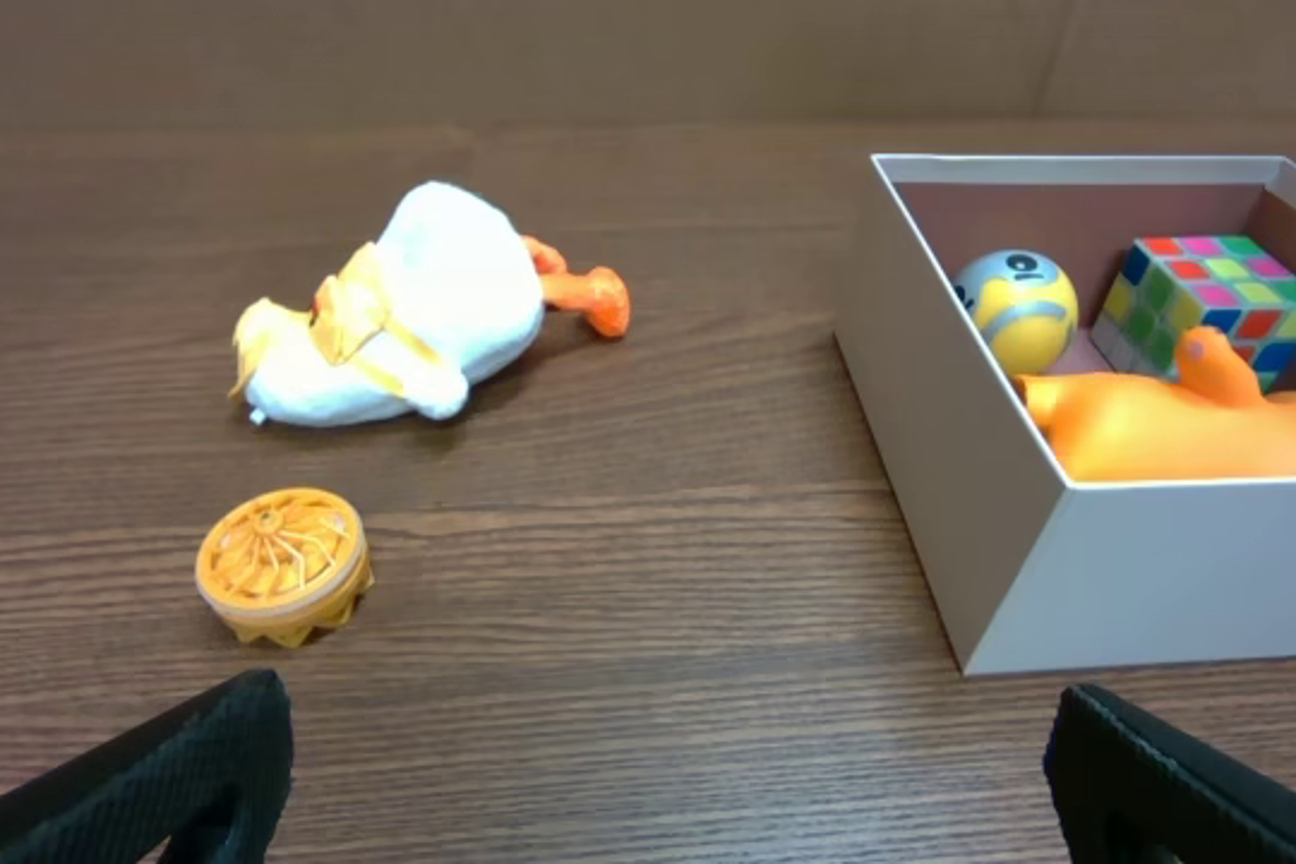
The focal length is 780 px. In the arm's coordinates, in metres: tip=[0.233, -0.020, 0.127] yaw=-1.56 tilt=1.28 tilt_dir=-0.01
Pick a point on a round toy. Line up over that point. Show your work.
Round toy: pixel (282, 567)
Going straight down, the gripper lands: below the picture
Gap right in the picture ≈ -0.120 m
Gap up in the picture ≈ 0.106 m
Picture right, in the arm's axes = (cos(yaw), sin(yaw)) = (cos(-1.56), sin(-1.56)) = (0.011, -1.000)
Picture up, in the arm's axes = (-sin(yaw), cos(yaw)) = (1.000, 0.011)
Move = gap right × picture right + gap up × picture up = -0.120 × (0.011, -1.000) + 0.106 × (1.000, 0.011) = (0.105, 0.121) m
New position = tip + move = (0.233, -0.020) + (0.105, 0.121) = (0.338, 0.101) m
Length of the move = √(0.105² + 0.121²) = 0.160 m
Lined up already (within 0.02 m)? 0.160 ≥ 0.02, so no
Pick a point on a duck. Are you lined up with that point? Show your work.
Duck: pixel (397, 308)
Going straight down, the gripper lands: below the picture
Gap right in the picture ≈ -0.104 m
Gap up in the picture ≈ 0.208 m
Picture right, in the arm's axes = (cos(yaw), sin(yaw)) = (cos(-1.56), sin(-1.56)) = (0.011, -1.000)
Picture up, in the arm's axes = (-sin(yaw), cos(yaw)) = (1.000, 0.011)
Move = gap right × picture right + gap up × picture up = -0.104 × (0.011, -1.000) + 0.208 × (1.000, 0.011) = (0.207, 0.106) m
New position = tip + move = (0.233, -0.020) + (0.207, 0.106) = (0.440, 0.086) m
Length of the move = √(0.207² + 0.106²) = 0.233 m
Lined up (within 0.02 m)? 0.233 ≥ 0.02, so no
